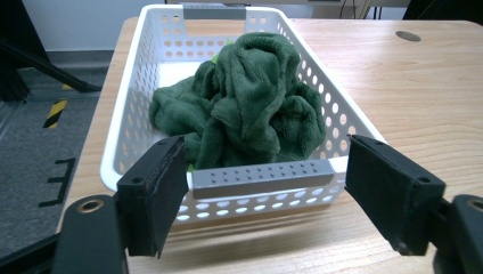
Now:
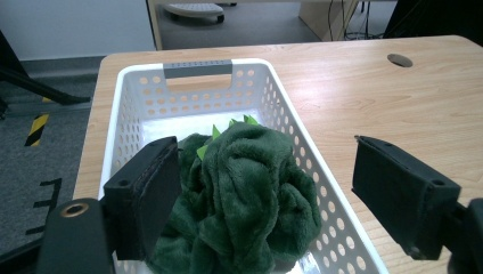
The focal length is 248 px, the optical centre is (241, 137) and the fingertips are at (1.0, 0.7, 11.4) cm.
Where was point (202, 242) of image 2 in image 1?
[213, 122]
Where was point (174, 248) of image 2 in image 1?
[187, 136]
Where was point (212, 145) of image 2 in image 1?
[226, 46]
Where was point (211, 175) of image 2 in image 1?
[224, 67]
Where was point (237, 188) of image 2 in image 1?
[247, 69]
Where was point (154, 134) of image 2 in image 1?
[169, 77]
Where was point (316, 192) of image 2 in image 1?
[320, 102]
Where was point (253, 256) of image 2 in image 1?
[260, 123]
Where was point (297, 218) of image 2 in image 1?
[303, 124]
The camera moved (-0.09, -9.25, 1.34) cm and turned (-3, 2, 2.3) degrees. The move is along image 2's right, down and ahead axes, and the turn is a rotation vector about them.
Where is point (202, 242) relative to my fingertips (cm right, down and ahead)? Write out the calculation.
Same point in image 1: (213, 122)
Lens distortion: small
Without the rotation = (213, 122) rotated by (3, -2, -2.3) degrees = (203, 110)
Parallax in y = 110 - 242 = -132 px
Pixels from centre = 110 - 137 = -27 px
Depth = (focal length * move down - pixels from centre * move ahead) / parallax = (248 * (-9.25) - (-27) * 1.34) / (-132) = (-2294 - (-36.18)) / (-132) = -2257.82 / (-132) = 17.1 cm
Right of the camera = (x - centre x) * depth / focal length = (202 - 241) * 17.1 / 248 = -2.7 cm
Down from the camera = (y - centre y) * depth / focal length = (242 - 137) * 17.1 / 248 = 7.2 cm
From the fingertips = (right, down, depth) - fingertips = (-2.7, 7.2, 17.1) - (1.0, 0.7, 11.4) = (-3.7, 6.5, 5.7) cm
If I closed now, would that point be between the fingertips? no
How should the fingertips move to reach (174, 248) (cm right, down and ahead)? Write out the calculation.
Same point in image 1: (187, 136)
Lens distortion: small
Without the rotation = (187, 136) rotated by (3, -2, -2.3) degrees = (178, 125)
Parallax in y = 125 - 248 = -123 px
Pixels from centre = 125 - 137 = -12 px
Depth = (focal length * move down - pixels from centre * move ahead) / parallax = (248 * (-9.25) - (-12) * 1.34) / (-123) = (-2294 - (-16.08)) / (-123) = -2277.92 / (-123) = 18.5 cm
Right of the camera = (x - centre x) * depth / focal length = (174 - 241) * 18.5 / 248 = -5.0 cm
Down from the camera = (y - centre y) * depth / focal length = (248 - 137) * 18.5 / 248 = 8.3 cm
From the fingertips = (right, down, depth) - fingertips = (-5.0, 8.3, 18.5) - (1.0, 0.7, 11.4) = (-6.0, 7.6, 7.1) cm
If I closed now, would that point be between the fingertips? no
